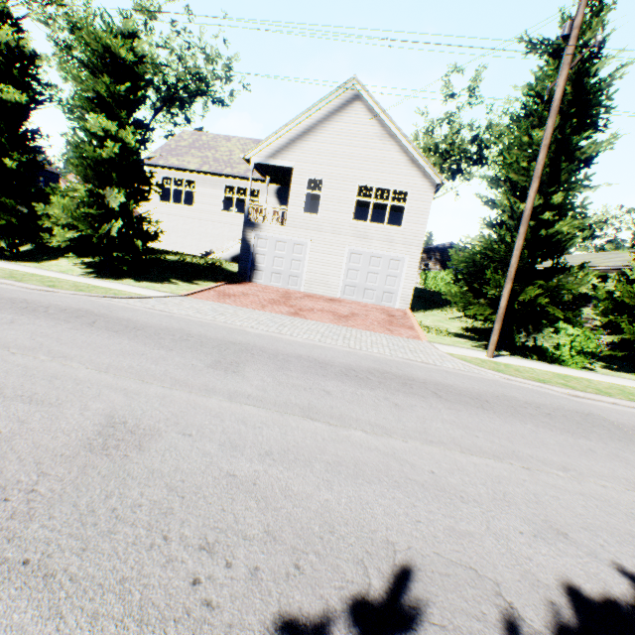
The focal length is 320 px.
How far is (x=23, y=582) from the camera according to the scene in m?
2.01

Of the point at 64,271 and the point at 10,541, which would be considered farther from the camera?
the point at 64,271

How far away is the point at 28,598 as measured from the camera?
1.93m

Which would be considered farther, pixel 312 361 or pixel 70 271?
pixel 70 271

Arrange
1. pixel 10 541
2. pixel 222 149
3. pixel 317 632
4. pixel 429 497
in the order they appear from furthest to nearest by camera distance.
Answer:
pixel 222 149
pixel 429 497
pixel 10 541
pixel 317 632

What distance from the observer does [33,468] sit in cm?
292

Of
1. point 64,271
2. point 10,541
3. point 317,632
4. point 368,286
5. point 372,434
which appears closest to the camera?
point 317,632

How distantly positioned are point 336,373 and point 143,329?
4.78m

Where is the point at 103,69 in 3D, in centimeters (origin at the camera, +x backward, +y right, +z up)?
(-1348, -908, 1051)

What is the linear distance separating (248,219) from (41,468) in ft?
57.2

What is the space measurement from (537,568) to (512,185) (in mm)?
12769

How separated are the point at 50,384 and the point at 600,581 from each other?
21.5 ft

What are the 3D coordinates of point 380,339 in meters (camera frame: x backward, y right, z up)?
(-10.88, 2.16, -0.76)

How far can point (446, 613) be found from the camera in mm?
2246

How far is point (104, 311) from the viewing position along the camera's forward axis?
8.80m

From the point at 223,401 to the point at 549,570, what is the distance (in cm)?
409

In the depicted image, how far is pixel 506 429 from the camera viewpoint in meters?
5.46

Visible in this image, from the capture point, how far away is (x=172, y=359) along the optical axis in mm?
6094

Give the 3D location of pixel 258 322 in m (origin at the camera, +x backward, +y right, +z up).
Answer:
(-10.33, -1.92, -0.18)

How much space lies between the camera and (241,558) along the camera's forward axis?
94.7 inches

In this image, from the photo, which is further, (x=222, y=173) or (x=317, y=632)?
(x=222, y=173)

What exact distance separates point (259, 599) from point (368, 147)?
1867cm

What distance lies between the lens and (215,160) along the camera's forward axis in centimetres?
2441
